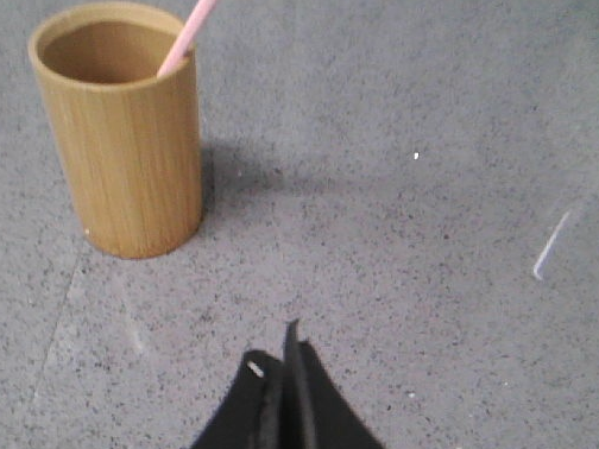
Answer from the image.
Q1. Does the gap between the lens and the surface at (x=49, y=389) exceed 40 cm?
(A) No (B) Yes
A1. A

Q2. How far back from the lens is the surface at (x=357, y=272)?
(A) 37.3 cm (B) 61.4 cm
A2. A

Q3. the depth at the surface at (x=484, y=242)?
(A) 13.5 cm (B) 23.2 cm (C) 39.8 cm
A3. C

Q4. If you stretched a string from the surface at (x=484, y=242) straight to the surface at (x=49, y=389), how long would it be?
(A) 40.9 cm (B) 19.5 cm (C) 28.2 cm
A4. C

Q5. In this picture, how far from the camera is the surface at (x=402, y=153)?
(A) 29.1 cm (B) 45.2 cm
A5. B

